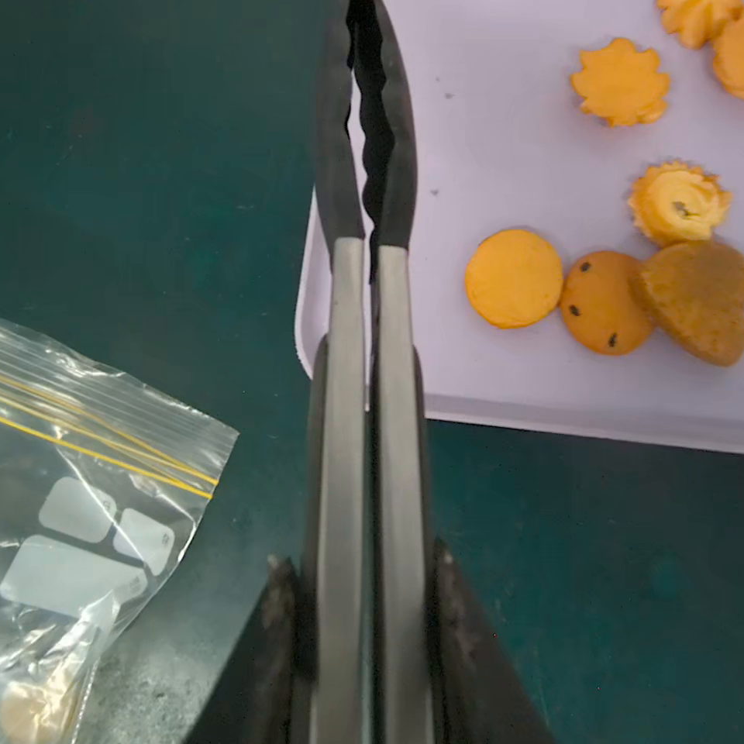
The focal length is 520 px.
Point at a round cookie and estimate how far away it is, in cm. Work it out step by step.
Pixel: (607, 321)
Edges: (561, 313), (634, 298)
Span in the image = √((634 − 561)² + (313 − 298)²) = 75 px
Physical span ≈ 3.2 cm
Depth = focal length × physical span / span in the image = 520 × 3.2 / 75 = 22.2 cm
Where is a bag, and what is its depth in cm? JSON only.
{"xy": [12, 544], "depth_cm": 22.1}
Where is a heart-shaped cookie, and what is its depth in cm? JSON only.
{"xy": [694, 282], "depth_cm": 22.5}
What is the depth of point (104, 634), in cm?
21.4
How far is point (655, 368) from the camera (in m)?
0.225
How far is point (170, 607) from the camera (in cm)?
21.7
